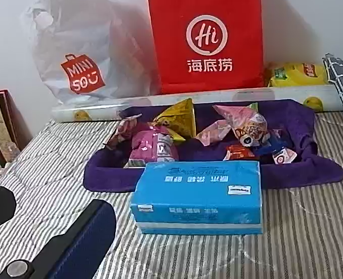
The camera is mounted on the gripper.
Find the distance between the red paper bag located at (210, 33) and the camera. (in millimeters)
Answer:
~592 mm
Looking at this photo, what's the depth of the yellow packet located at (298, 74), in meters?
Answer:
~0.628 m
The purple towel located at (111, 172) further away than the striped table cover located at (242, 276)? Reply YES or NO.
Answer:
YES
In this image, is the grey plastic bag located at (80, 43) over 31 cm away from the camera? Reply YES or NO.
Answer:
YES
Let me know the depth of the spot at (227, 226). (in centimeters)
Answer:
~35.6 cm
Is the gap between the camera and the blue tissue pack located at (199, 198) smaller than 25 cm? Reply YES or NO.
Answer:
NO
